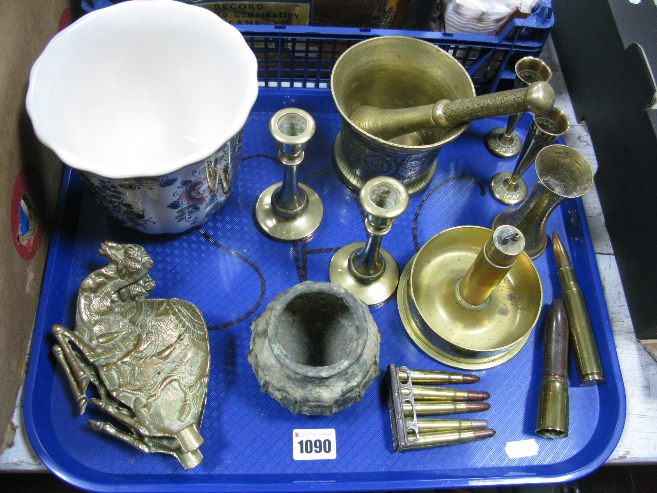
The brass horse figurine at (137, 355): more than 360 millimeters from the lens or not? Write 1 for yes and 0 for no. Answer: 1
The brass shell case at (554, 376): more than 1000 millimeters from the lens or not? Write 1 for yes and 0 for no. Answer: 0
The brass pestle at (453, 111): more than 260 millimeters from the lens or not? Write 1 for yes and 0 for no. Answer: 1
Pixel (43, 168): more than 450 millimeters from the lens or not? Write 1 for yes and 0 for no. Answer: 1
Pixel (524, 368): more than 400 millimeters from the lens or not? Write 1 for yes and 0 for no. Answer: 1
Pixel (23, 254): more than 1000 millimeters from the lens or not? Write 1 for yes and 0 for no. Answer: 0
